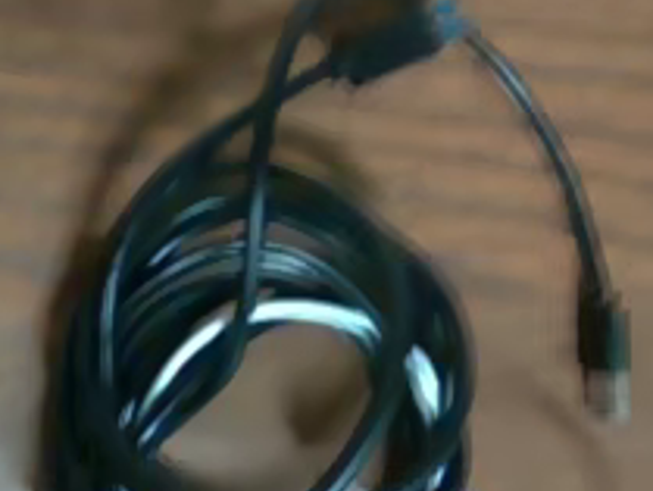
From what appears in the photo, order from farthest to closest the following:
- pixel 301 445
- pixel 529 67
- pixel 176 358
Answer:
pixel 529 67
pixel 301 445
pixel 176 358

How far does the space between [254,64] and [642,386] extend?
0.147 m

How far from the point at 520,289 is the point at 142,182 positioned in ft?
0.368

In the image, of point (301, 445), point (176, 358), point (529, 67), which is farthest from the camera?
point (529, 67)

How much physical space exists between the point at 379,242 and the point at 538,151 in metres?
0.069

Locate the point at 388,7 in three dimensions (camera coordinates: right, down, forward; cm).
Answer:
(1.6, -6.5, 28.2)

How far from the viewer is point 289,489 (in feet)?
0.877

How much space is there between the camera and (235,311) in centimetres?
23.8

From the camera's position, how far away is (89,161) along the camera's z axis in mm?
246

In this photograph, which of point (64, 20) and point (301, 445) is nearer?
point (64, 20)

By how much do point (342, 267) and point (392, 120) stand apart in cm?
4.9

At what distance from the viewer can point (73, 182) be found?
9.62 inches

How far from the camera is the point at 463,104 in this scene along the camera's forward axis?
29.1cm

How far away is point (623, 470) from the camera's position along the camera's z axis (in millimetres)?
310

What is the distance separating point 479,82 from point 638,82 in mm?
53

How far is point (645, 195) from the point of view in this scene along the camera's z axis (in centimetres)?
31.5

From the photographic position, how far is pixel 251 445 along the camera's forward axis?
263 mm

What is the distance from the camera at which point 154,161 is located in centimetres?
25.3

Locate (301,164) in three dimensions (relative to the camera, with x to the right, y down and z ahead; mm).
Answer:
(-8, -21, 270)

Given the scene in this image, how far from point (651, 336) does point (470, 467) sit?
0.082m

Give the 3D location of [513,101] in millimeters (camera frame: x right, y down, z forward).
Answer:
(51, -40, 298)

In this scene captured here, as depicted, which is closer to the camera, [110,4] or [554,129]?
[110,4]

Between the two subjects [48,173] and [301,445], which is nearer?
[48,173]
